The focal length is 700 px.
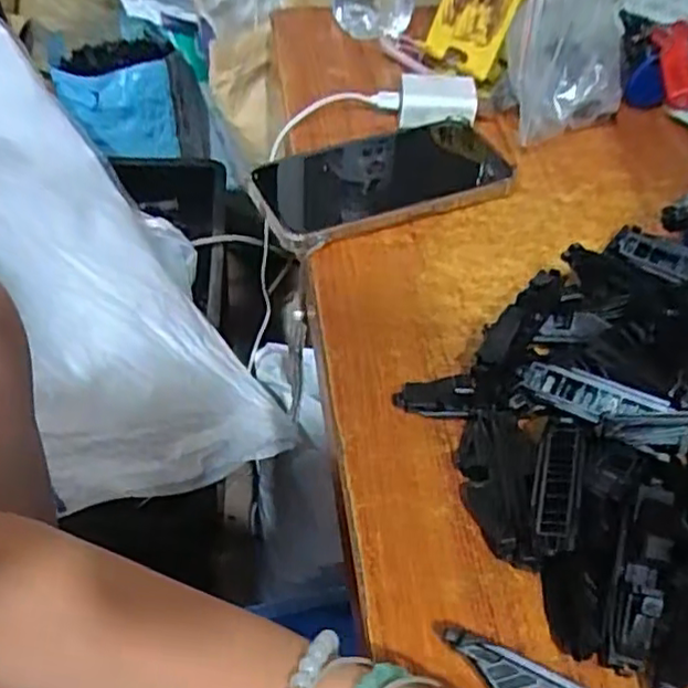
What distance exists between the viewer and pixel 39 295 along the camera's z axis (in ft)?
2.139

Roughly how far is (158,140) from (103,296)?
1.371ft

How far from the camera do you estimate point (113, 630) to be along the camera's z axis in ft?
0.751

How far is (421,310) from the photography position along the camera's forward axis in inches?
17.05

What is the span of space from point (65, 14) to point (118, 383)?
95.6cm

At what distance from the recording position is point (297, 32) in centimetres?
68.0

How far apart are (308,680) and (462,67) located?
501mm

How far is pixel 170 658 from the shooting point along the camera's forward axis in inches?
8.89

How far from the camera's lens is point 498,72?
615 millimetres

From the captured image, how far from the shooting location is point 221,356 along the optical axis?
2.532 feet

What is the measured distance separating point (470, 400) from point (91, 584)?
0.212 metres

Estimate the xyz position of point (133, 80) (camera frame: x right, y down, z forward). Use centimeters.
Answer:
(-27.5, -32.6, 97.8)

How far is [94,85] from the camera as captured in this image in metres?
0.990

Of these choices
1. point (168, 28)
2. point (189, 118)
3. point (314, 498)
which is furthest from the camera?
point (189, 118)

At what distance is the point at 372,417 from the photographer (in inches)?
14.52

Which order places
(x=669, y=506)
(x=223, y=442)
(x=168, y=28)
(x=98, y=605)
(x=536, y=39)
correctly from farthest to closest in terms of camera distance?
(x=168, y=28)
(x=223, y=442)
(x=536, y=39)
(x=669, y=506)
(x=98, y=605)

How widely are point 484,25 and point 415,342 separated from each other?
11.49 inches

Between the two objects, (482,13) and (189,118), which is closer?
(482,13)

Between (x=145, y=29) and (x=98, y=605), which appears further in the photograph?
(x=145, y=29)

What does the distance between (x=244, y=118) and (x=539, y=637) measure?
58.7 cm

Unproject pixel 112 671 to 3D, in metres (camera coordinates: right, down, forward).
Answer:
(-0.082, 0.115, 0.225)

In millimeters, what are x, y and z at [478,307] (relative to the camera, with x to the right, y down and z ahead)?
(78, -17, 438)

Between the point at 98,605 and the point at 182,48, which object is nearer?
the point at 98,605
